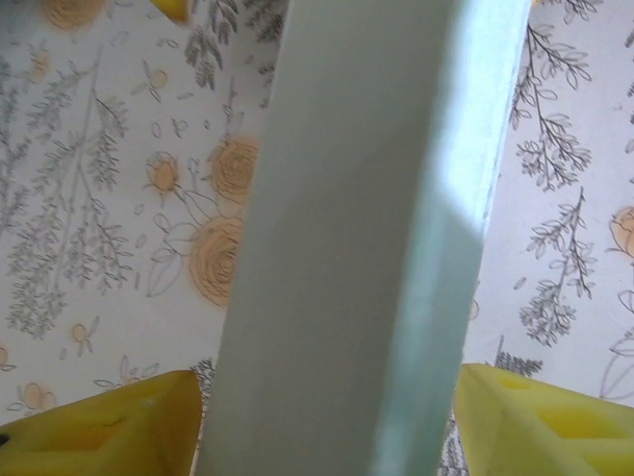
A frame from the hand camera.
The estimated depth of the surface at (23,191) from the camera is 0.22 meters.
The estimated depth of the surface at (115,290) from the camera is 0.20 meters.
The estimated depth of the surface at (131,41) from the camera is 0.21 meters.
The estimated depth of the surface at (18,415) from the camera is 0.21 meters.
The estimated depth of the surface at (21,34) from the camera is 0.22 meters.
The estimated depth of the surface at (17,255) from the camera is 0.22 meters.
